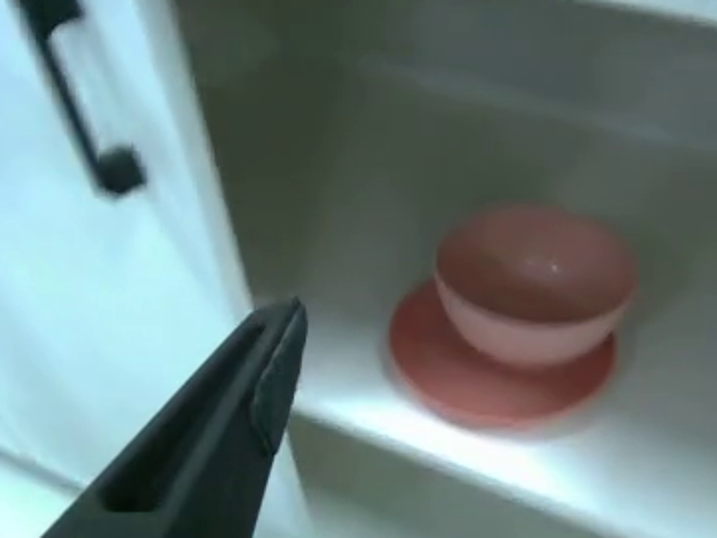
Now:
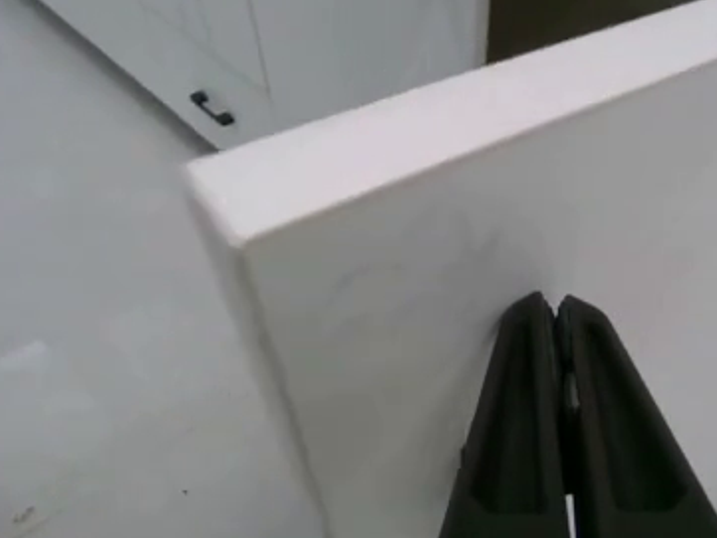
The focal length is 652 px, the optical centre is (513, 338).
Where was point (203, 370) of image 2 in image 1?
out of view
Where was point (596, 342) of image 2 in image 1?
moved
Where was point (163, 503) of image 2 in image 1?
out of view
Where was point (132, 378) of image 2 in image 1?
out of view
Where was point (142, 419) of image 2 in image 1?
out of view
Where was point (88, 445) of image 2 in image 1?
out of view
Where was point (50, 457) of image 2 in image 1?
out of view
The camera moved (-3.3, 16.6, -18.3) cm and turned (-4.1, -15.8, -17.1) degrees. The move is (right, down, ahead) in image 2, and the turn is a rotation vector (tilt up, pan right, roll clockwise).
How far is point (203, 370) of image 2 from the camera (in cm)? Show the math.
Match in image 1: out of view, so can't triangulate
Depth ≈ 94.8 cm
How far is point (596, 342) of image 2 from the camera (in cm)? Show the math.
Match in image 1: it moved, so can't triangulate
Depth ≈ 10.9 cm
